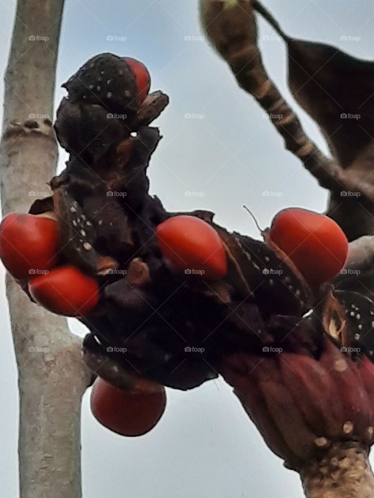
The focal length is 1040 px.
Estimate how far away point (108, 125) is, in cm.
12.6
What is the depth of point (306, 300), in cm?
12.8
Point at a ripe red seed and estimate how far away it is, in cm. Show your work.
Pixel: (311, 243)
Edge pixels: (279, 213), (339, 271)
Size in pixels = sqrt((339 - 279)^2 + (271 - 213)^2) = 83 px
True size ≈ 1.0 cm
Distance from the camera = focal length * true size / size in pixels = 1040 * 1.0 / 83 = 12.5 cm
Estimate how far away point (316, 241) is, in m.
0.123
